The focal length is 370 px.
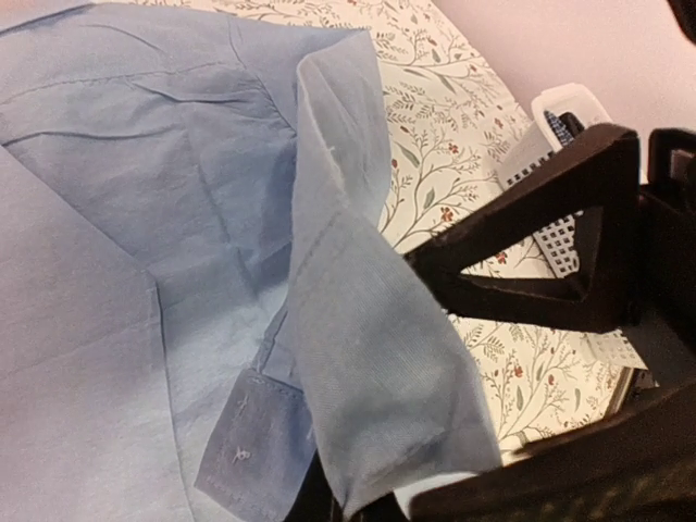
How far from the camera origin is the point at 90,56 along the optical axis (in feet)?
0.75

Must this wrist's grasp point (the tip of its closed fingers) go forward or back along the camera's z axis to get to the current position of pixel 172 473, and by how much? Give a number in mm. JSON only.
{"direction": "forward", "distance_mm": 75}

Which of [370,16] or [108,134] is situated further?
[370,16]

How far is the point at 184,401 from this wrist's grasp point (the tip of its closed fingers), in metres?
0.14

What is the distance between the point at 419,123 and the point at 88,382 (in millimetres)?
368

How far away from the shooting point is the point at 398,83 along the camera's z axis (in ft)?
1.25

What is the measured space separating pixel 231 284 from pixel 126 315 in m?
0.07

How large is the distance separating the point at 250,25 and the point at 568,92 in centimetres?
36.9

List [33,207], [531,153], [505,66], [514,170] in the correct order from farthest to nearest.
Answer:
[505,66] > [514,170] > [531,153] > [33,207]

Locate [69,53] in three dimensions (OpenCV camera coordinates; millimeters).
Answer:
(-228, -168, 217)

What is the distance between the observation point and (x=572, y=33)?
425 millimetres

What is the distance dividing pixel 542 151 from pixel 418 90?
0.524ft

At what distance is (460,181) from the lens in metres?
0.36

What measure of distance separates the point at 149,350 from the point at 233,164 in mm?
145

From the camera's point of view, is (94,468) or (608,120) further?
(608,120)

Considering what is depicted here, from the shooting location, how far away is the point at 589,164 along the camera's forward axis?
0.09 metres

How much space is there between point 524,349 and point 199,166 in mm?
330

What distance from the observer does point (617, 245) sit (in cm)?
9.5

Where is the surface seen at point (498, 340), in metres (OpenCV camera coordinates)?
(0.141, 0.078, 0.314)

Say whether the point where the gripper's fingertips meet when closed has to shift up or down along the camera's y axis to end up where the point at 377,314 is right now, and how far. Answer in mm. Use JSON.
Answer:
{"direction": "up", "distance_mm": 38}

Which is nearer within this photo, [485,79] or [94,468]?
[94,468]

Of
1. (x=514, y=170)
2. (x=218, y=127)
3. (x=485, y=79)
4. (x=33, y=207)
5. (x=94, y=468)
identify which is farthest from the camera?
(x=485, y=79)

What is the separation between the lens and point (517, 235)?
0.314 feet

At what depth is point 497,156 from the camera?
0.42 metres

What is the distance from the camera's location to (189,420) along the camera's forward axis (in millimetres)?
185

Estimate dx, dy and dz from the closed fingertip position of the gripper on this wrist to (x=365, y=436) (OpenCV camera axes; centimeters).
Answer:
(0.5, -1.1, -1.6)

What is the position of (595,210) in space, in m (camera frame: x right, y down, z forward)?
(0.076, -0.014, 0.094)
